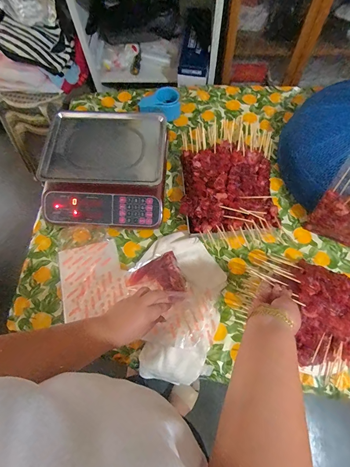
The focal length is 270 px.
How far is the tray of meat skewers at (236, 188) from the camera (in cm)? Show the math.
Endpoints: (226, 119), (226, 241)
Real span ≈ 32.4 cm
Apparent span = 241 − 119 = 122 px
Distance from the camera = focal length × real span ÷ apparent span = 270 × 32.4 ÷ 122 = 71.7 cm
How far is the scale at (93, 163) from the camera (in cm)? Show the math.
Endpoints: (37, 169), (165, 169)
Real span ≈ 35.9 cm
Apparent span = 165 − 37 = 128 px
Distance from the camera = focal length × real span ÷ apparent span = 270 × 35.9 ÷ 128 = 75.7 cm
